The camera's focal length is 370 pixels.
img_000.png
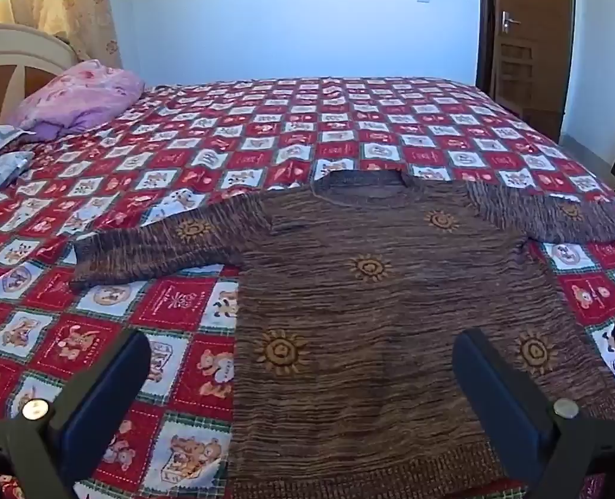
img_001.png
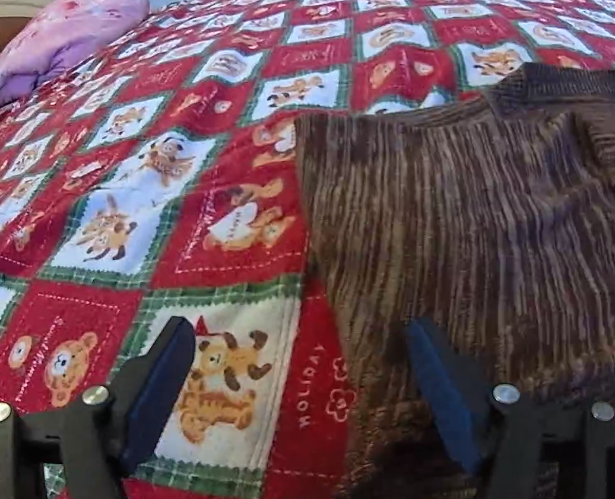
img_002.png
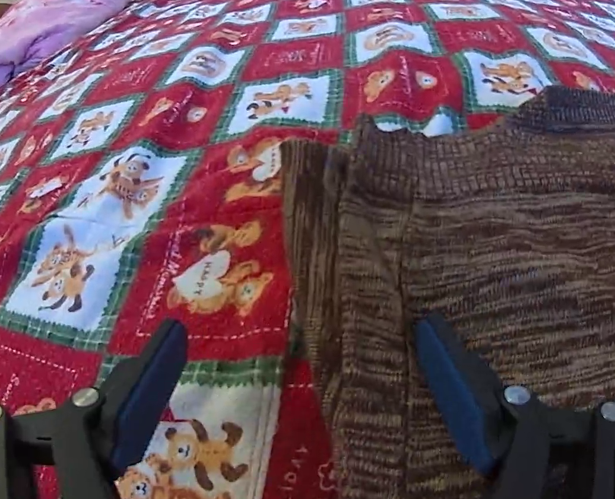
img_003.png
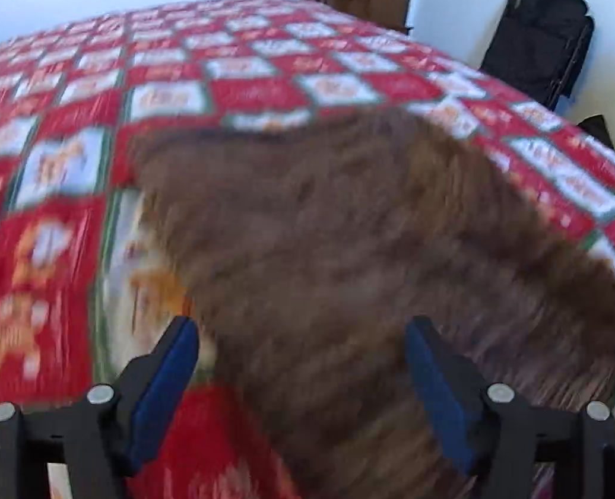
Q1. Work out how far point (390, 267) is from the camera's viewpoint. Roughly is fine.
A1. 179 mm

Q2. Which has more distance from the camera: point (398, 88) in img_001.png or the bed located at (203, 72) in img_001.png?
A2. The bed located at (203, 72) in img_001.png

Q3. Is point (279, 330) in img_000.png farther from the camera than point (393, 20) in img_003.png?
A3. No

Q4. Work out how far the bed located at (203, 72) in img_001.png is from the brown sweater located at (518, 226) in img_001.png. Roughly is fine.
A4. 366 mm

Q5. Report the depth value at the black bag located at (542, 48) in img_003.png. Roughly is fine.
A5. 1333 mm

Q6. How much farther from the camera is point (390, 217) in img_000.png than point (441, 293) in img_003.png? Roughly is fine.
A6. 359 mm

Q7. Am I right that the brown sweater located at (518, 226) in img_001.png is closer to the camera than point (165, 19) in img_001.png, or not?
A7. Yes

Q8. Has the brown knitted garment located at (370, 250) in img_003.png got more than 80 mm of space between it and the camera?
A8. Yes

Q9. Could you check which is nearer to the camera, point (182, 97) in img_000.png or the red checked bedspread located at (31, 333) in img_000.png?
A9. The red checked bedspread located at (31, 333) in img_000.png

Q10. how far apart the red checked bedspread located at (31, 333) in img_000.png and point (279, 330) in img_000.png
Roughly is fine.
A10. 311 mm

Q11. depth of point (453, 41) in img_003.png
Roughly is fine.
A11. 1991 mm

